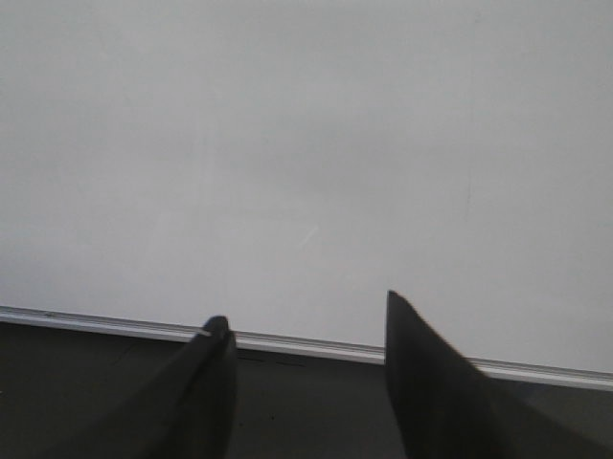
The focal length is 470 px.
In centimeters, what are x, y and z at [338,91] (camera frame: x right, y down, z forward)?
(2.3, -8.4, 31.1)

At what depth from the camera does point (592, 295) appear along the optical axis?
1.166 feet

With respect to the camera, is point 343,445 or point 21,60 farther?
point 343,445

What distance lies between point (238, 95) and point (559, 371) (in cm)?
33.9

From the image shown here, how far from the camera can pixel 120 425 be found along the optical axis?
69 millimetres

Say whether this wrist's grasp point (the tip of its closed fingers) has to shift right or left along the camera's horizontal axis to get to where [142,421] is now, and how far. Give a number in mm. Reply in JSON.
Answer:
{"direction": "left", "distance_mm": 27}

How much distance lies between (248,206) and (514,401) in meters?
0.296

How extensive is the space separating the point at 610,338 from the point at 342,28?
1.022 feet

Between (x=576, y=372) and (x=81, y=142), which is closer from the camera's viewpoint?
(x=81, y=142)

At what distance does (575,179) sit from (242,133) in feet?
0.745

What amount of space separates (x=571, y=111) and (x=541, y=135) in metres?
0.021

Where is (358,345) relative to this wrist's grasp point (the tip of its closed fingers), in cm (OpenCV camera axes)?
(4.5, 7.8, 29.3)

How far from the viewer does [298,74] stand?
0.311 m

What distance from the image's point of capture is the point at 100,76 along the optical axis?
0.330m

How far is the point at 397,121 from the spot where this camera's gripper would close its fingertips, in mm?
229

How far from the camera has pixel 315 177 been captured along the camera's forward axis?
34.1 cm

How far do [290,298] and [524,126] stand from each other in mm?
218

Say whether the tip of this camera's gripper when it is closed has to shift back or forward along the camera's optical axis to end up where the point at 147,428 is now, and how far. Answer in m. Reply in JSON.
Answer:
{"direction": "back", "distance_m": 0.048}

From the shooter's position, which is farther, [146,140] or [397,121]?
[146,140]

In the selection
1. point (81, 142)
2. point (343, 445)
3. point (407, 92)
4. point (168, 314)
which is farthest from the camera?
point (343, 445)

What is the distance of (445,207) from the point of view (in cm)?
33.8

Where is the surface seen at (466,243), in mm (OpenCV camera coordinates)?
(120, 18, 349)

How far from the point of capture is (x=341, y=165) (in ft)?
1.096

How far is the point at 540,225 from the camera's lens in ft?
1.100

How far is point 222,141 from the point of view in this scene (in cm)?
33.8

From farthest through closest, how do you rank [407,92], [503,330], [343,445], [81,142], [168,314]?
[343,445] → [168,314] → [503,330] → [81,142] → [407,92]

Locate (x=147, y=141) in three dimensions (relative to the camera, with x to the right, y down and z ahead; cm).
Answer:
(-11.4, -5.7, 34.6)
